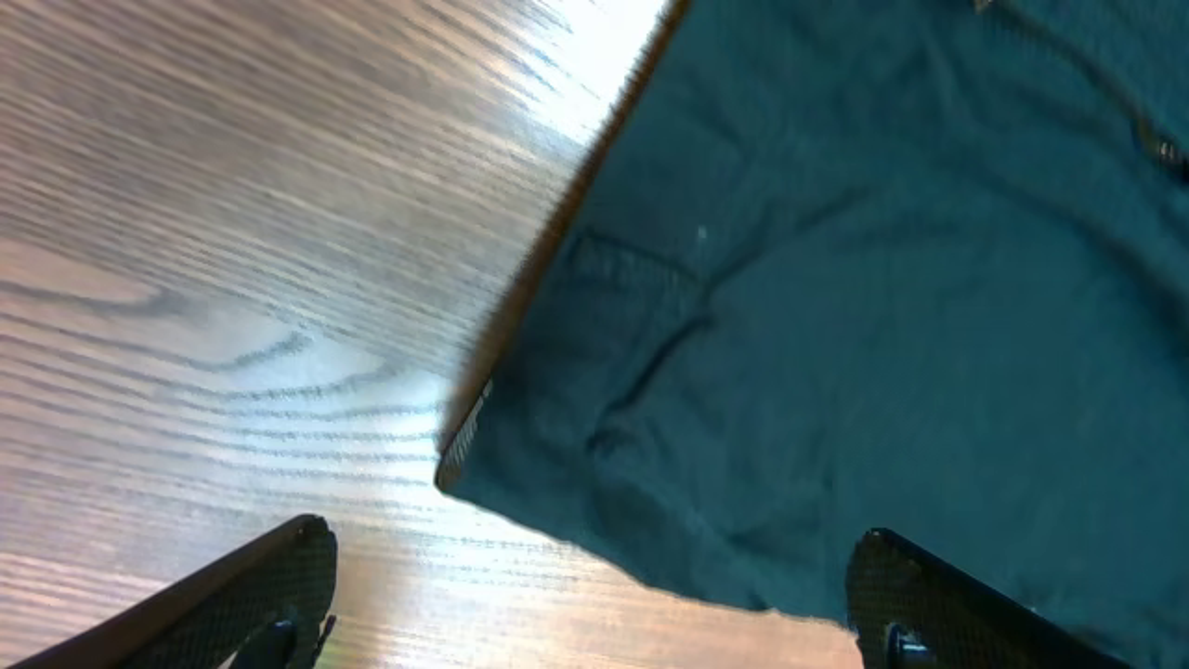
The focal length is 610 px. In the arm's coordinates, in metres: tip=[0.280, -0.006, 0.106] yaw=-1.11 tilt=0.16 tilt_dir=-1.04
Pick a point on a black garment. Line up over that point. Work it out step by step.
Black garment: pixel (851, 341)
Going straight down, the gripper lands at: (539, 295)
Error right in the image ≈ 0.115 m
Error up in the image ≈ -0.026 m
Image right, in the arm's axes = (cos(yaw), sin(yaw)) = (cos(-1.11), sin(-1.11)) = (0.445, -0.896)
Image up, in the arm's axes = (-sin(yaw), cos(yaw)) = (0.896, 0.445)
Move = error right × image right + error up × image up = 0.115 × (0.445, -0.896) + (-0.026) × (0.896, 0.445) = (0.028, -0.115) m
New position = tip + move = (0.280, -0.006) + (0.028, -0.115) = (0.308, -0.121) m
Length of the move = √(0.028² + (-0.115)²) = 0.118 m
Lined up before moving (within 0.02 m)? 0.118 ≥ 0.02, so no
